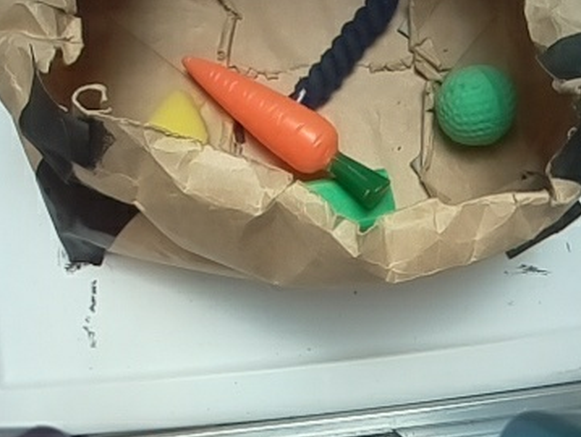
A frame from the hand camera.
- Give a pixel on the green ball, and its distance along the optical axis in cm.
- (476, 106), 27.1cm
